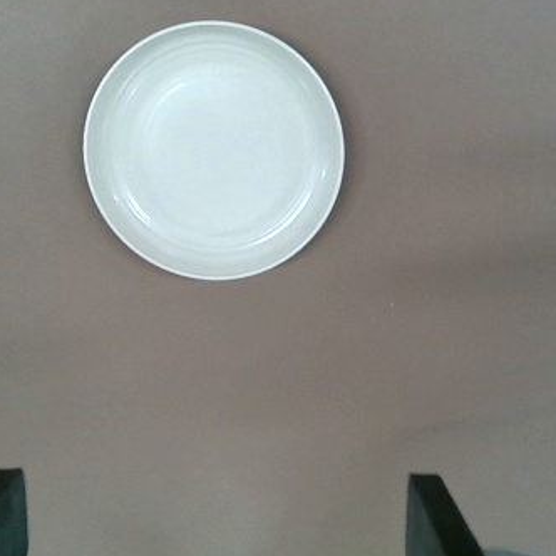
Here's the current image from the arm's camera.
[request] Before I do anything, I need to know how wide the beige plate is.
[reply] 7.9 inches
